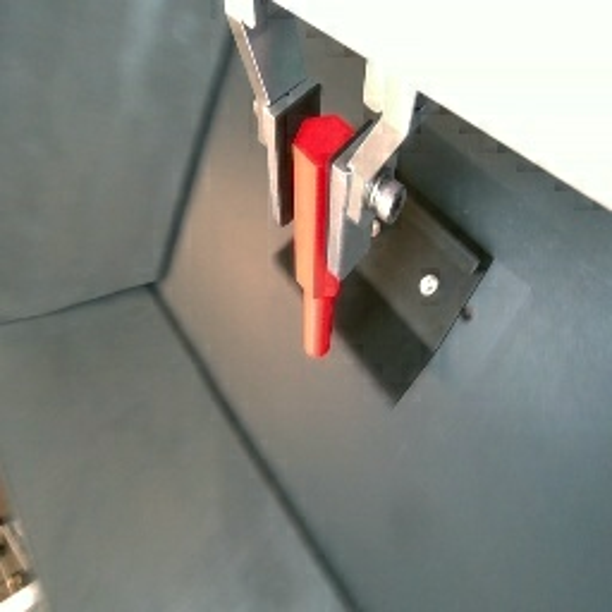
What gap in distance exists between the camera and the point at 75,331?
1.399ft

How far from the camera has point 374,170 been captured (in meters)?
0.105

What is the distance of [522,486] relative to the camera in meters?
0.230

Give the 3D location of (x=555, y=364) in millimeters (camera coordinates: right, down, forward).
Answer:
(149, 26, 215)

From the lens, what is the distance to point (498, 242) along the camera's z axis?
22.7 centimetres

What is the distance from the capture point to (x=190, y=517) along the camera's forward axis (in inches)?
13.45

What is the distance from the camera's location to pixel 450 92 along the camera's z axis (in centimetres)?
7.0

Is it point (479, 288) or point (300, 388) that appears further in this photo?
point (300, 388)

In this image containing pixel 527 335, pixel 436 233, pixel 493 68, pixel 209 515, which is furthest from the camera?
pixel 209 515

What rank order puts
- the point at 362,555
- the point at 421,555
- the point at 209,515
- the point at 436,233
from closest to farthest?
the point at 436,233 → the point at 421,555 → the point at 362,555 → the point at 209,515

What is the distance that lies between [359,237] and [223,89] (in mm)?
273

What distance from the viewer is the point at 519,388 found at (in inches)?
8.94

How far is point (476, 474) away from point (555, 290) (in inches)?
3.97

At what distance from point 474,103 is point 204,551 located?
345 millimetres

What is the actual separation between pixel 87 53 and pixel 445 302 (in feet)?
1.130

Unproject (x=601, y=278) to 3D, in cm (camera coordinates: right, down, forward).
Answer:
(16.3, -1.1, 20.0)

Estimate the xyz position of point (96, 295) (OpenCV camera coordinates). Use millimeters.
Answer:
(-236, -9, 432)

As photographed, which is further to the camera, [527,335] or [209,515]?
[209,515]

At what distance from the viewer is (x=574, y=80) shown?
0.180 ft

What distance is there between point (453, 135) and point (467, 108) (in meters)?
0.190

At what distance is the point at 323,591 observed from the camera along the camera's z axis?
31.3 centimetres

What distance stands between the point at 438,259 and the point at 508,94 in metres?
0.189

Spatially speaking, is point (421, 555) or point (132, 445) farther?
point (132, 445)
